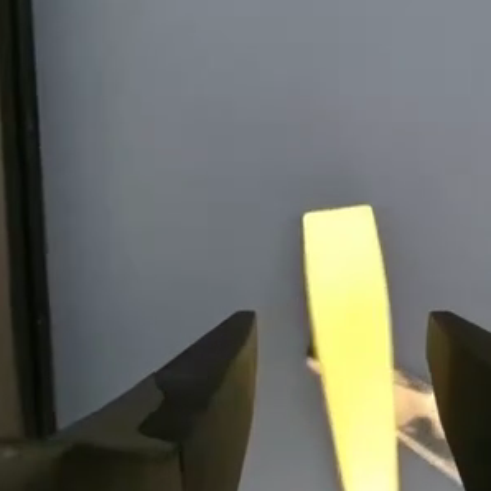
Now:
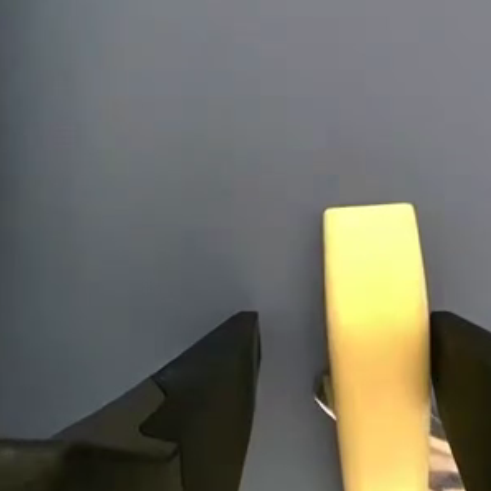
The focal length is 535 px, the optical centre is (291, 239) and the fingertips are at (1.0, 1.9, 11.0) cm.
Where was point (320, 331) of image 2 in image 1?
[304, 313]
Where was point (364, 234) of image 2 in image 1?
[335, 234]
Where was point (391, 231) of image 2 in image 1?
[356, 230]
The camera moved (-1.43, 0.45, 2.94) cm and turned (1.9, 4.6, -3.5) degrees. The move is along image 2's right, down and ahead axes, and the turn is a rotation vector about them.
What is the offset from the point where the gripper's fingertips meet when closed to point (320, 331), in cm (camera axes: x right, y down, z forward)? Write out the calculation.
Match in image 1: (304, 313)
Lens distortion: small
Corrected for the turn = (304, 313) rotated by (-1.9, -4.6, 3.5) degrees = (256, 331)
Parallax in x = 256 − 320 = -64 px
Pixels from centre = 256 − 291 = -35 px
Depth = (focal length × move right − pixels from centre × move ahead) / parallax = (535 × (-1.43) − (-35) × 2.94) / (-64) = (-765.05 − (-102.9)) / (-64) = -662.15 / (-64) = 10.3 cm
Right of the camera = (x − centre x) × depth / focal length = (320 − 291) × 10.3 / 535 = 0.6 cm
Down from the camera = (y − centre y) × depth / focal length = (331 − 239) × 10.3 / 535 = 1.8 cm
Offset = (right, down, depth) − fingertips = (0.6, 1.8, 10.3) − (1.0, 1.9, 11.0) = (-0.4, -0.1, -0.7) cm
Between the fingers? yes
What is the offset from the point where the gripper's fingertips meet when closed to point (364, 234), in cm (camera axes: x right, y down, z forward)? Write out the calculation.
Match in image 1: (335, 234)
Lens distortion: small
Corrected for the turn = (335, 234) rotated by (-1.9, -4.6, 3.5) degrees = (292, 253)
Parallax in x = 292 − 364 = -72 px
Pixels from centre = 292 − 291 = 1 px
Depth = (focal length × move right − pixels from centre × move ahead) / parallax = (535 × (-1.43) − 1 × 2.94) / (-72) = (-765.05 − 2.94) / (-72) = -767.99 / (-72) = 10.7 cm
Right of the camera = (x − centre x) × depth / focal length = (364 − 291) × 10.7 / 535 = 1.5 cm
Down from the camera = (y − centre y) × depth / focal length = (234 − 239) × 10.7 / 535 = -0.1 cm
Offset = (right, down, depth) − fingertips = (1.5, -0.1, 10.7) − (1.0, 1.9, 11.0) = (0.5, -2.0, -0.3) cm
Between the fingers? no
